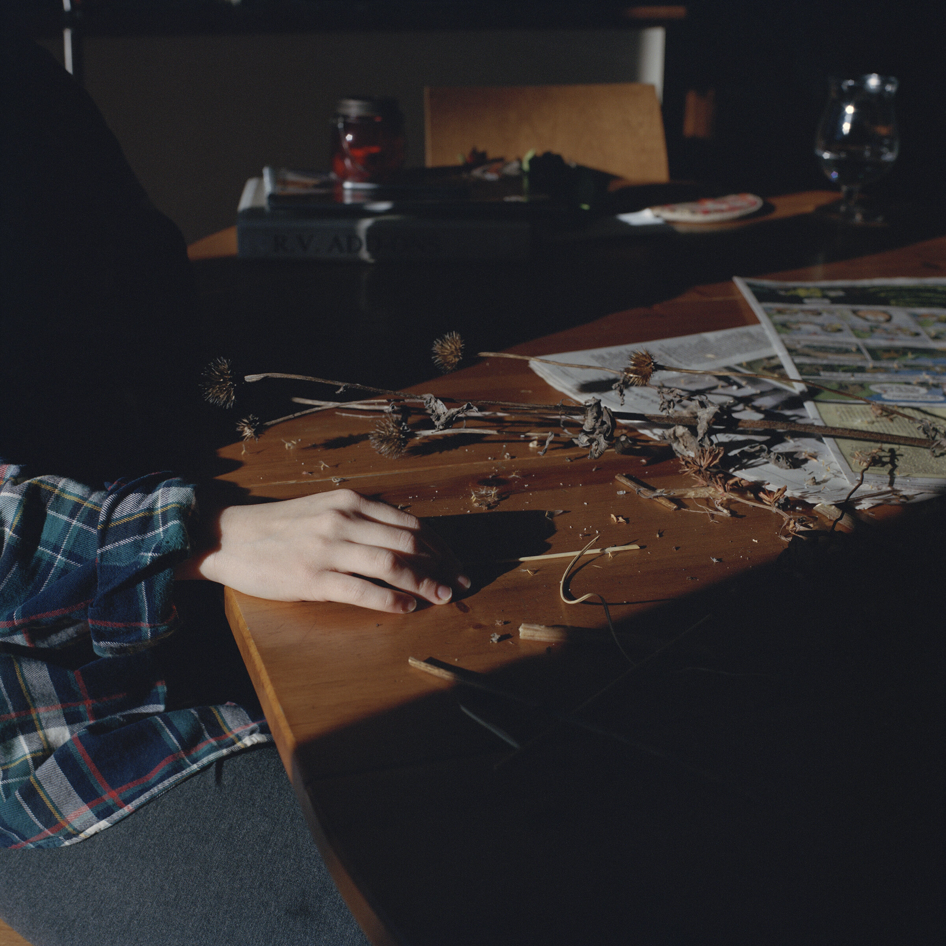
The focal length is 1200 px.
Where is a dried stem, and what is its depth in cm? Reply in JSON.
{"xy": [618, 414], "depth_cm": 81.4}
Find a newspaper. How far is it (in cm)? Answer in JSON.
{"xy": [748, 393], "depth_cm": 94.1}
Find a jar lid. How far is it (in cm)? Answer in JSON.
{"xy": [366, 107], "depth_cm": 129.1}
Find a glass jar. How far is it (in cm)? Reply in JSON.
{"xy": [367, 141], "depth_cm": 131.3}
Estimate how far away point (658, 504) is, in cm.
79.2
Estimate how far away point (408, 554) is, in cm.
71.4
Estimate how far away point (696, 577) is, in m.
0.72
